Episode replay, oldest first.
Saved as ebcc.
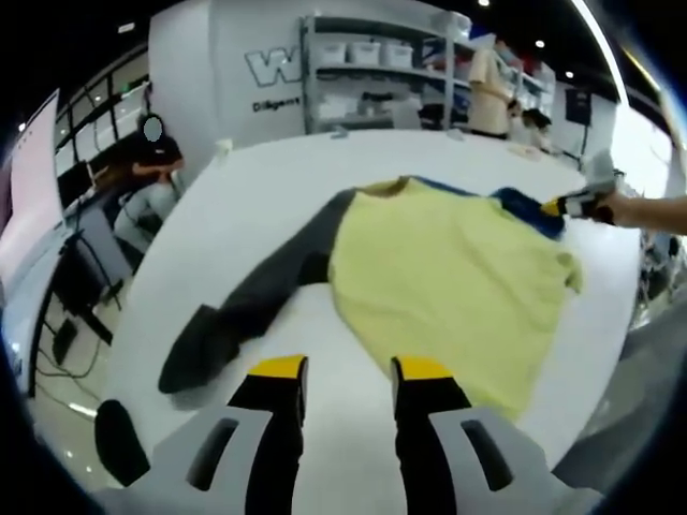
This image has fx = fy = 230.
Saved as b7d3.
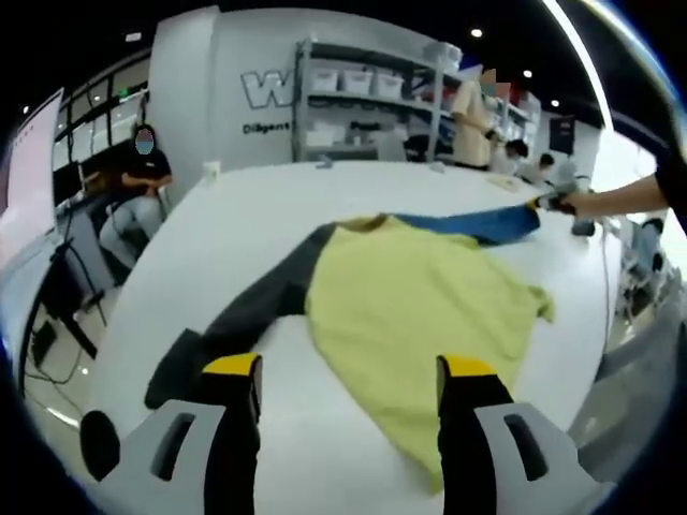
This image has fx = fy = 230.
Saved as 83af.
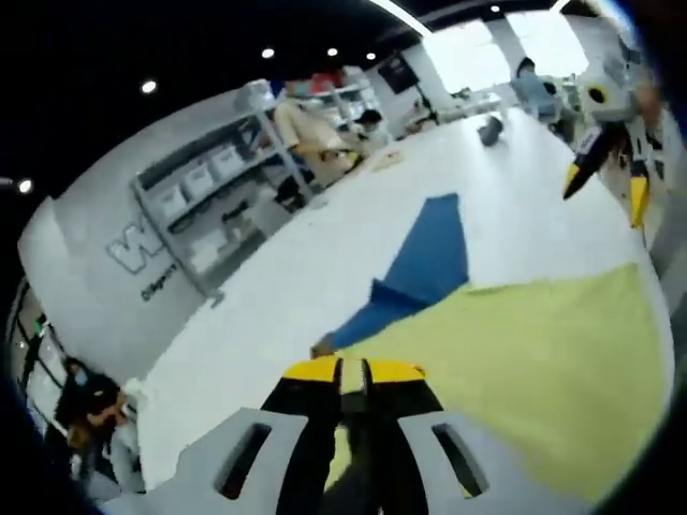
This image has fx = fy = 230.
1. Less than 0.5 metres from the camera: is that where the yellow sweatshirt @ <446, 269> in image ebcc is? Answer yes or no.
yes
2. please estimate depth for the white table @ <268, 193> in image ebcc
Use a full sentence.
The white table @ <268, 193> in image ebcc is at a depth of 0.435 metres.
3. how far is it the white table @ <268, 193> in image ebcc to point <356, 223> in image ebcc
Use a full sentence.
The vector from the white table @ <268, 193> in image ebcc to point <356, 223> in image ebcc has a length of 0.221 metres.
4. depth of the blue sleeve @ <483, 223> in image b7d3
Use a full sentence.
Along the camera's viewing axis, the blue sleeve @ <483, 223> in image b7d3 is 0.488 metres out.
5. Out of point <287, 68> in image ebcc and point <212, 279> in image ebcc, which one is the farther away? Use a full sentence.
Comparing how far point <287, 68> in image ebcc and point <212, 279> in image ebcc are from the camera, the farther is point <287, 68> in image ebcc.
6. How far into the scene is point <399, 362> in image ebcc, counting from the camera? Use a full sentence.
Along the camera's viewing axis, point <399, 362> in image ebcc is 0.095 metres out.
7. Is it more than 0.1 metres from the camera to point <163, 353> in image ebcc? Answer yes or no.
yes
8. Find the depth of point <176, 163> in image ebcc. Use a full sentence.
The depth of point <176, 163> in image ebcc is 1.321 metres.
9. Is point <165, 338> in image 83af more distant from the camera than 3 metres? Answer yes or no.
no
